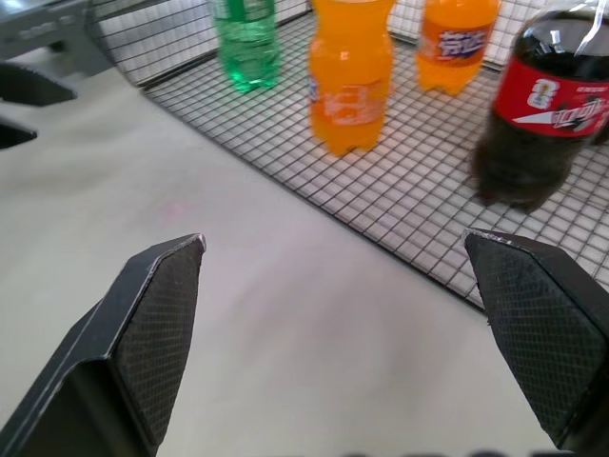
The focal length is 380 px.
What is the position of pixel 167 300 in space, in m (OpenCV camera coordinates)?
(-0.026, 0.014, 0.075)

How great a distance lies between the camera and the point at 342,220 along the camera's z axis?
0.881ft

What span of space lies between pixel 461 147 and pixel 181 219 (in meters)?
0.237

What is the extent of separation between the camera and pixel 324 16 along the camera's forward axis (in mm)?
229

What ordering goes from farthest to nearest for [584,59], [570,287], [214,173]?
[214,173] > [584,59] > [570,287]

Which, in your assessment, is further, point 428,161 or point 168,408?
point 428,161

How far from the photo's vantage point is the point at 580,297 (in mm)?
63

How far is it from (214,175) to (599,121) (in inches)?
10.21

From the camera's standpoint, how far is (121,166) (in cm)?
32.4

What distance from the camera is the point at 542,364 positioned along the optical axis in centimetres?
7.1

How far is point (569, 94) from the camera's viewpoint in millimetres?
198

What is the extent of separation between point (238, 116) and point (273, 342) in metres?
0.227

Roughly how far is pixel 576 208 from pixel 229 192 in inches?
10.07

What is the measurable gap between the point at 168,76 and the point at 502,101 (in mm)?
334

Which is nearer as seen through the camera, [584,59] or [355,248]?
[584,59]

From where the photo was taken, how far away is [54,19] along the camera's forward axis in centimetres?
35.8

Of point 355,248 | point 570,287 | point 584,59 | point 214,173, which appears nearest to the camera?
point 570,287

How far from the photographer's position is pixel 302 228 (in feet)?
0.883

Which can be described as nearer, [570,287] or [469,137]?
[570,287]

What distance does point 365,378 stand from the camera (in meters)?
0.201

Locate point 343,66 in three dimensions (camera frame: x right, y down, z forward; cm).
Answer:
(2.9, -10.7, 24.7)

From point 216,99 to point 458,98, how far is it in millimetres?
238

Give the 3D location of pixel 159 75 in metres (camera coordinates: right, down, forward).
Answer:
(-0.152, -0.166, 0.406)
